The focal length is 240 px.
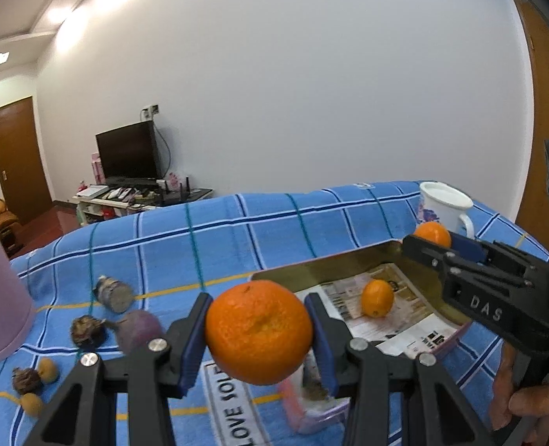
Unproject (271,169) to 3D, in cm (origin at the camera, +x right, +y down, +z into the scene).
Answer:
(-1.6, -31.8, 140.9)

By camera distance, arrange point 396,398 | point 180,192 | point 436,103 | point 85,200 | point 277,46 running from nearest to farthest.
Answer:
1. point 396,398
2. point 436,103
3. point 277,46
4. point 180,192
5. point 85,200

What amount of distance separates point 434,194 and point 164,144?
1.734 metres

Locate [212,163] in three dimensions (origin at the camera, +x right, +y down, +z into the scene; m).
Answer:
(-0.409, -0.397, 1.522)

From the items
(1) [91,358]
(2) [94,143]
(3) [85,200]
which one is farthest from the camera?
(2) [94,143]

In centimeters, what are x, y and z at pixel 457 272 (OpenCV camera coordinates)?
(9.9, 2.4, 9.9)

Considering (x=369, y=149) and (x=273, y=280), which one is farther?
(x=369, y=149)

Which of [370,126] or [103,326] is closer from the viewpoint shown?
[103,326]

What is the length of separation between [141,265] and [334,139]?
1.168m

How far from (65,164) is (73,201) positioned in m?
0.572

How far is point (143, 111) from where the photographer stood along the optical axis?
1477 mm

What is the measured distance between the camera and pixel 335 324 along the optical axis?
0.088m

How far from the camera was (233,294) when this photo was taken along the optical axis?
0.094 meters

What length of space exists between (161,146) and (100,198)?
710 mm

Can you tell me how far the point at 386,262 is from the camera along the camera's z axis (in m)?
0.301

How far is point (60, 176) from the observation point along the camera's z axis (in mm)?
2422

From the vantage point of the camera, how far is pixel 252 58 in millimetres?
1140

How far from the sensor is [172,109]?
144.3cm

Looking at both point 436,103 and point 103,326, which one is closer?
point 103,326

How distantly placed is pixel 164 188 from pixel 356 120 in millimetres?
1266

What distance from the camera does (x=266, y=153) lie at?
137.5cm

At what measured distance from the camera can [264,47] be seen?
1.089m

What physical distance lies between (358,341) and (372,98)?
4.178 feet
